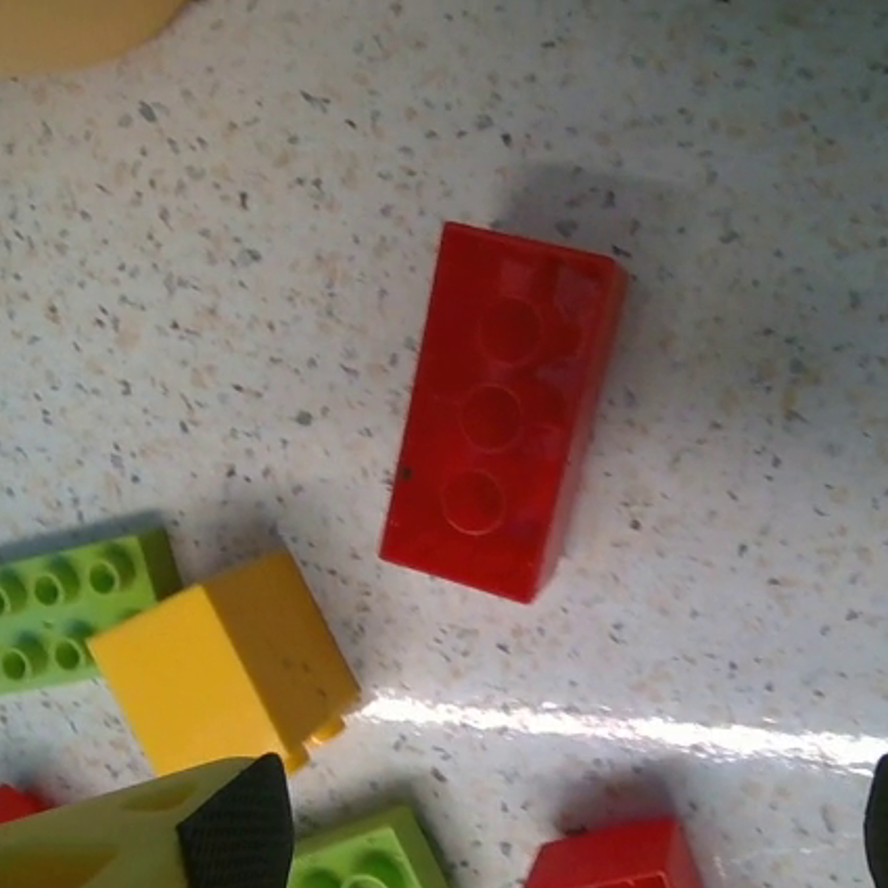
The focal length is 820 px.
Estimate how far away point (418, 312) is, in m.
0.17
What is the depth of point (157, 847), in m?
0.07
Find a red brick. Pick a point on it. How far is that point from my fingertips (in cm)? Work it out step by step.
Where the fingertips would meet: at (577, 799), depth ≈ 9.3 cm
Red brick: at (502, 410), depth ≈ 14.7 cm
Forward = object depth - fingertip depth = 14.7 - 9.3 = 5.4 cm
Right of the fingertips ≈ -1.3 cm
Down from the fingertips ≈ -5.0 cm
Distance = √(forward² + right² + down²) = √(5.4² + (-1.3)² + (-5.0)²) = 7.5 cm
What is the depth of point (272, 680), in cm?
16.4
